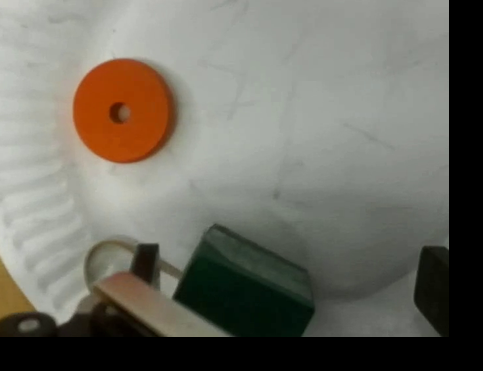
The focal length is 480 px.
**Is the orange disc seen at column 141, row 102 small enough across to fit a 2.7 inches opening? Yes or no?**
Yes

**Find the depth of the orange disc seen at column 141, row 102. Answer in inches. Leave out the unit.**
7.1

